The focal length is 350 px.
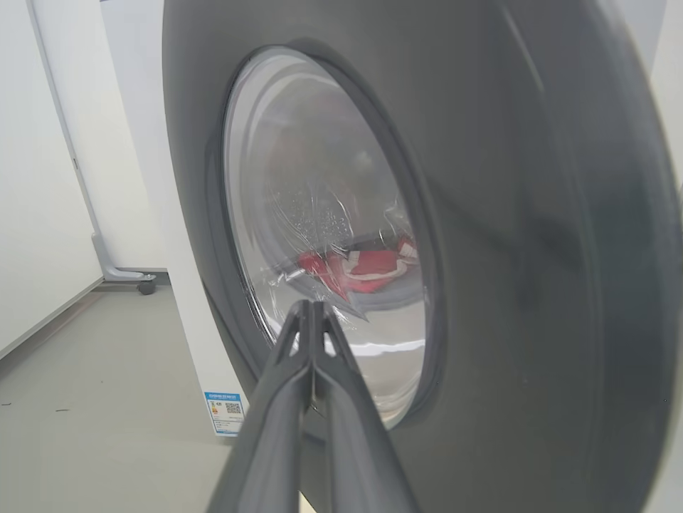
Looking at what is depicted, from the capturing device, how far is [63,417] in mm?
619

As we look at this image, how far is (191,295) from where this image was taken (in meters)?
0.47

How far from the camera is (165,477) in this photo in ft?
1.74

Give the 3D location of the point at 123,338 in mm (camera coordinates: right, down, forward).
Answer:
(-575, 217, 849)

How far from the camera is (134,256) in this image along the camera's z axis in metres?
1.09

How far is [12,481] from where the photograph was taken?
0.49m

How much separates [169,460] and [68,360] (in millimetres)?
434

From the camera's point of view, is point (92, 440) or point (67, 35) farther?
point (67, 35)

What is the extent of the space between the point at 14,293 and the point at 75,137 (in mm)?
462

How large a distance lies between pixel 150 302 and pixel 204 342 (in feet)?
2.08

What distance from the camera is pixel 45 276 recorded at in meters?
0.85

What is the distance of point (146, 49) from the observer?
1.135 ft

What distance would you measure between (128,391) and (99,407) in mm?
61

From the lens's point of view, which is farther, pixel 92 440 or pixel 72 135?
pixel 72 135

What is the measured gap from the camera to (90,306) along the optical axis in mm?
981

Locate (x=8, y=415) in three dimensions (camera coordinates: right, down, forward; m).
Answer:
(-0.685, 0.329, 0.612)

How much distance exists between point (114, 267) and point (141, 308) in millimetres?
247

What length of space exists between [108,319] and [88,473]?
50.1 centimetres

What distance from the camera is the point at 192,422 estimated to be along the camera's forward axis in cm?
63.0

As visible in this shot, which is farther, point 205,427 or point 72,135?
point 72,135

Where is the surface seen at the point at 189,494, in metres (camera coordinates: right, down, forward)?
(-0.242, 0.381, 0.510)
